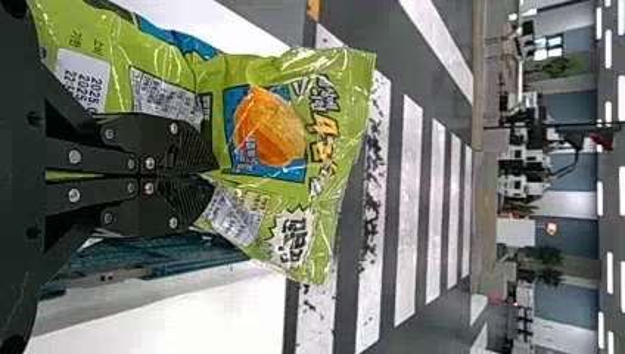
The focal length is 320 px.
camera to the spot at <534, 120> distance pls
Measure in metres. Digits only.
7.8

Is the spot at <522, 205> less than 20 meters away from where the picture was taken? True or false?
True

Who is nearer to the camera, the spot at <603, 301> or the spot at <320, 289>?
spot at <320, 289>

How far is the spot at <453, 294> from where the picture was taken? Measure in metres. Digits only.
4.7

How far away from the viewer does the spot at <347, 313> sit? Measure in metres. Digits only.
2.3

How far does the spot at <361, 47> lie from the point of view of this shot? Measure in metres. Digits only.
2.5

